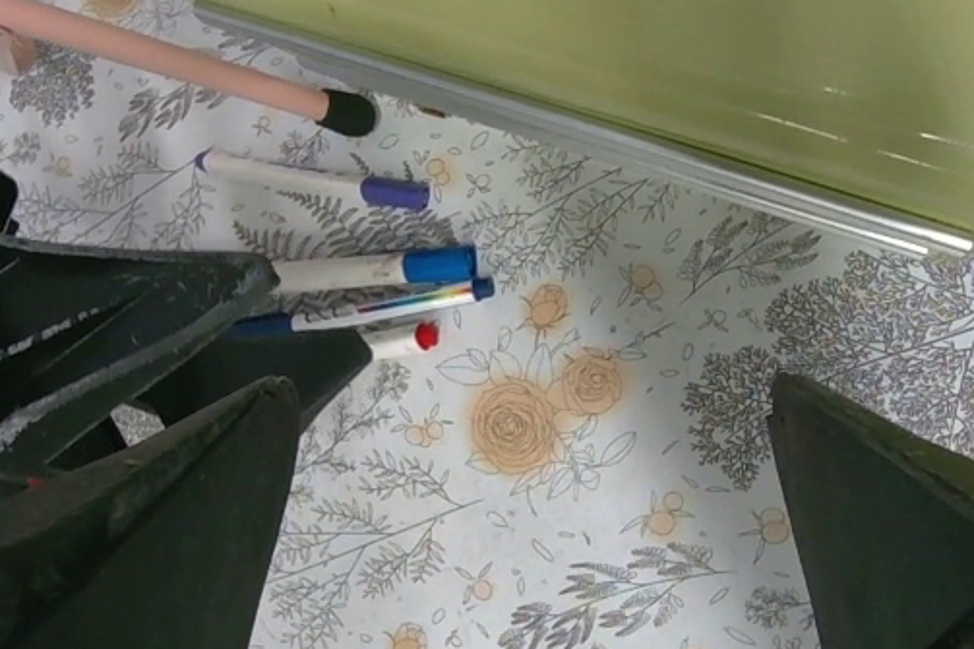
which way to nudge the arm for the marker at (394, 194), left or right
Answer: left
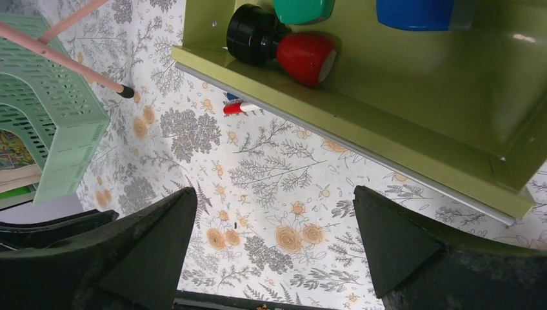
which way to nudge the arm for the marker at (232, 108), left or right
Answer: left
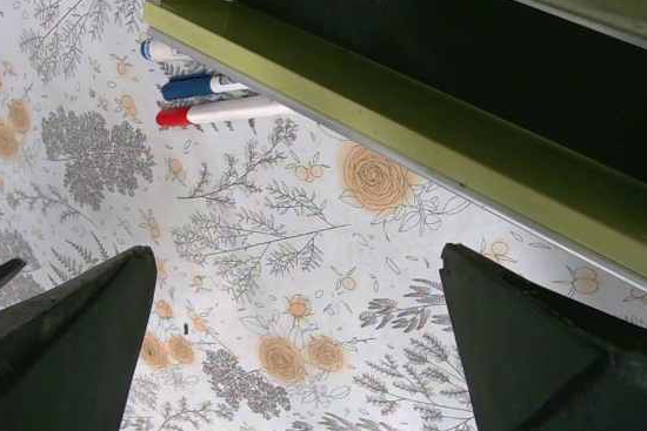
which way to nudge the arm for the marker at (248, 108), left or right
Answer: left
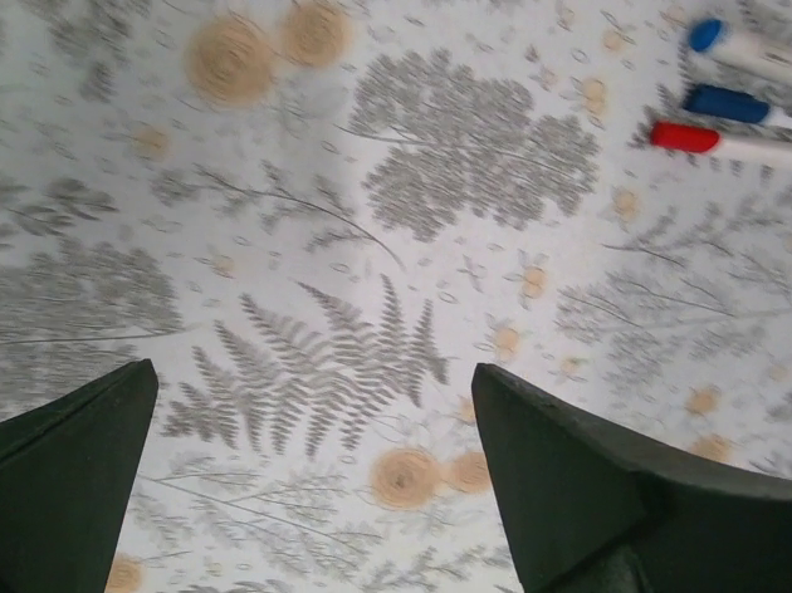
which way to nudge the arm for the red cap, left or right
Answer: right
